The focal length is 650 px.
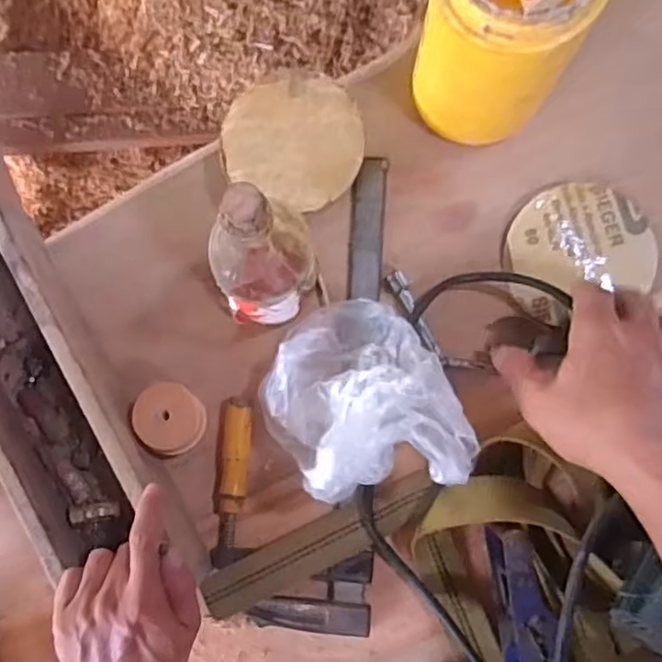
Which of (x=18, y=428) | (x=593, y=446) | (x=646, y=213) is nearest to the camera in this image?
(x=593, y=446)

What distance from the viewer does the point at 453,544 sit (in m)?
0.488

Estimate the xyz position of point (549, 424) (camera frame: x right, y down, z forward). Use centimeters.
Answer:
(12.3, 5.9, 39.5)

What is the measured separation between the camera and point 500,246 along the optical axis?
20.61 inches

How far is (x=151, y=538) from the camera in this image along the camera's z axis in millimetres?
395

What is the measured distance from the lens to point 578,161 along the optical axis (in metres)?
0.533

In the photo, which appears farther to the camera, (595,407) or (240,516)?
(240,516)

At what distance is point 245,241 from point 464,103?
0.666 feet

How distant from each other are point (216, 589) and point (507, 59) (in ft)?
1.290

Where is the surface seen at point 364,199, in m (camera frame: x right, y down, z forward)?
(0.019, -0.093, 0.526)

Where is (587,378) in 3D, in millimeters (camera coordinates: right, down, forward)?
(139, 32, 388)

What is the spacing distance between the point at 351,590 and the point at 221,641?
0.366ft

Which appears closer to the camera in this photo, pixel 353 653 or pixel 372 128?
pixel 353 653

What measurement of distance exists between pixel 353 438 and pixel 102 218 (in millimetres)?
277

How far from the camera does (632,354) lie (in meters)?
0.386

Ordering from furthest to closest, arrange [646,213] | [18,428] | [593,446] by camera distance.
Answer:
[646,213] → [18,428] → [593,446]

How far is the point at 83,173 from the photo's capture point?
1201 mm

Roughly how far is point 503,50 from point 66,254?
0.337 metres

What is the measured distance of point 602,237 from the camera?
51.9 cm

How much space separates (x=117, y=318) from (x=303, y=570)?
0.250m

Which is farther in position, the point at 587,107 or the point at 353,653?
the point at 587,107

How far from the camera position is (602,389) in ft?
1.245

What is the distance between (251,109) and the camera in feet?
1.649
